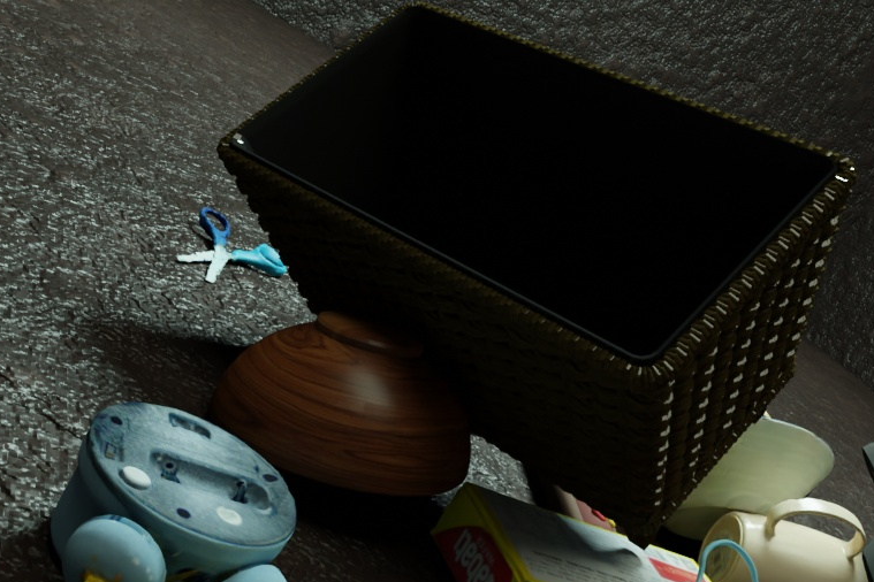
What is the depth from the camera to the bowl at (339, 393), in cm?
58.2
